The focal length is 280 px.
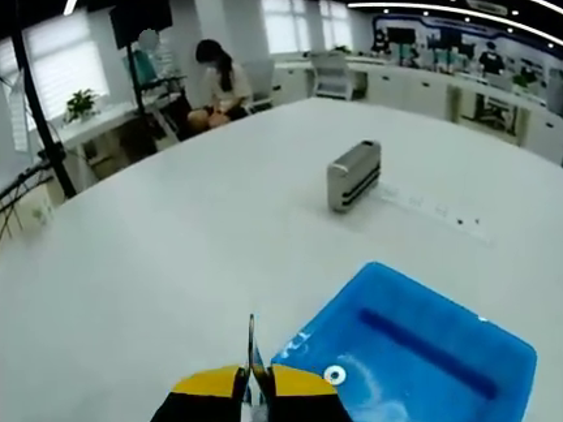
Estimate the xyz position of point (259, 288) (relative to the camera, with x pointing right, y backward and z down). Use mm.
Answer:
(-20, -263, 76)

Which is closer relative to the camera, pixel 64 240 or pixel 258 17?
pixel 64 240

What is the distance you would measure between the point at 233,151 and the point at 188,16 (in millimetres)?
4515

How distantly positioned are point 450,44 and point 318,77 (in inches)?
127.73

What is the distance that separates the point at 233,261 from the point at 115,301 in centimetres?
14.4

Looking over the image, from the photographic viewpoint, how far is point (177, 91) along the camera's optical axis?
6.774ft

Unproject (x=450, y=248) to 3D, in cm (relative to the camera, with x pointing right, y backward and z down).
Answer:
(20.3, -28.3, 3.9)

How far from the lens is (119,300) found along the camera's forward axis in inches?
10.03

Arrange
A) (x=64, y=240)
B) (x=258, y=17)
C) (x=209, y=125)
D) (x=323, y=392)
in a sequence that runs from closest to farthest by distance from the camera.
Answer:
(x=323, y=392) → (x=64, y=240) → (x=209, y=125) → (x=258, y=17)

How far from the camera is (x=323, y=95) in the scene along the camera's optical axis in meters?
2.725

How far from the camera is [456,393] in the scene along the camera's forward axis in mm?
145

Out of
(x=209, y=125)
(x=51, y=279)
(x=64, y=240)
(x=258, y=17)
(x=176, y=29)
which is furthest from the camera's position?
(x=258, y=17)

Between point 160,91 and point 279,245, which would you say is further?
point 160,91

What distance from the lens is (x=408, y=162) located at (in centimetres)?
48.0

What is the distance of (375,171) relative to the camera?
0.385m

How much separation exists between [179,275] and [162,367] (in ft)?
0.372

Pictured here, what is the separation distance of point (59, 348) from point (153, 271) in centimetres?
14.8

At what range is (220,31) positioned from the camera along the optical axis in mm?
3266

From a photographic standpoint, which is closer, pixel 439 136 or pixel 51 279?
pixel 51 279

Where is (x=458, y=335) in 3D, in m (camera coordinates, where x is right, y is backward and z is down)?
(0.139, -0.164, 0.090)

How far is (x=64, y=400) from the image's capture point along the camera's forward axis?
0.479 feet

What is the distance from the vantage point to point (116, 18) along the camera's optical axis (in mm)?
1261

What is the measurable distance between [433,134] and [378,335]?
597mm
